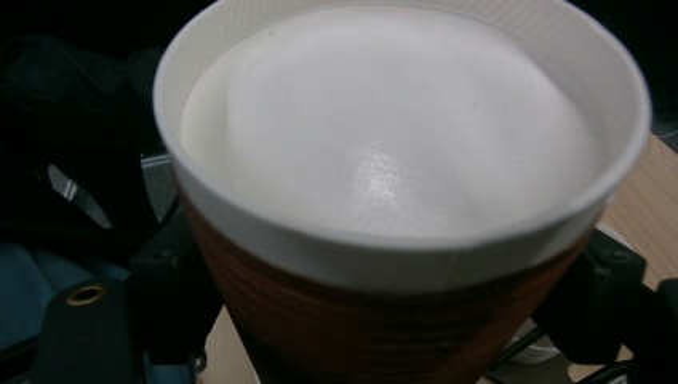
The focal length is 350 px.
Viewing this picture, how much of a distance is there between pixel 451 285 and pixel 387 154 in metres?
0.034

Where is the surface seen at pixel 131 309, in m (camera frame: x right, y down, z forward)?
(-0.037, 0.021, 0.062)

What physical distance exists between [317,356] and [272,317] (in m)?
0.011

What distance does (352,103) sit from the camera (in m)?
0.080

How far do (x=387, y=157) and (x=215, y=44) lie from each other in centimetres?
5.1

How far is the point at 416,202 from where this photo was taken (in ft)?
0.222

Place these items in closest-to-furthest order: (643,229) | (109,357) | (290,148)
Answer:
1. (109,357)
2. (290,148)
3. (643,229)

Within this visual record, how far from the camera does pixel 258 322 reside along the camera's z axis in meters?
0.063

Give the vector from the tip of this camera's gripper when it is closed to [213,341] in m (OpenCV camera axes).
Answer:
(-0.132, 0.141, 0.228)

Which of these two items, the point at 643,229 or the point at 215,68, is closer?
the point at 215,68

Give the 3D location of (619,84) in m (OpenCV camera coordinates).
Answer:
(0.058, -0.022, 0.071)

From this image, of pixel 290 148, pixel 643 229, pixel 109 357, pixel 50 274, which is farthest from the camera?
pixel 643 229

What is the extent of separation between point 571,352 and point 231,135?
8.5cm

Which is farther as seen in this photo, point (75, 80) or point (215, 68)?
point (75, 80)

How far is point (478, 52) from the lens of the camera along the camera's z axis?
0.086 m

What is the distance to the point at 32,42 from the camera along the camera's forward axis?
31.6 cm

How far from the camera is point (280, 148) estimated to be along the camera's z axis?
73mm

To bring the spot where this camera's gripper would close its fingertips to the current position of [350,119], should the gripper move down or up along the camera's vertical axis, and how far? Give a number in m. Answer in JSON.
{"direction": "up", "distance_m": 0.023}

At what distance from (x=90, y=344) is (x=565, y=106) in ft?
0.332

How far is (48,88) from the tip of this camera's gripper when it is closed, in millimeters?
349

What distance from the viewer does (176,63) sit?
0.246ft

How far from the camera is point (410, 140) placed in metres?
0.075

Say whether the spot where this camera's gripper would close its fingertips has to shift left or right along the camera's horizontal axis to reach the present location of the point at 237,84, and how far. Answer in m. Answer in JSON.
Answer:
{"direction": "left", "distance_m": 0.033}

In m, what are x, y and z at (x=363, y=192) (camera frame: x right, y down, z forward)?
(0.005, 0.000, 0.069)

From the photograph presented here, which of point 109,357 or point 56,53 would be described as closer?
point 109,357

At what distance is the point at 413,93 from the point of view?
0.081 metres

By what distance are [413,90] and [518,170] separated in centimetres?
2.9
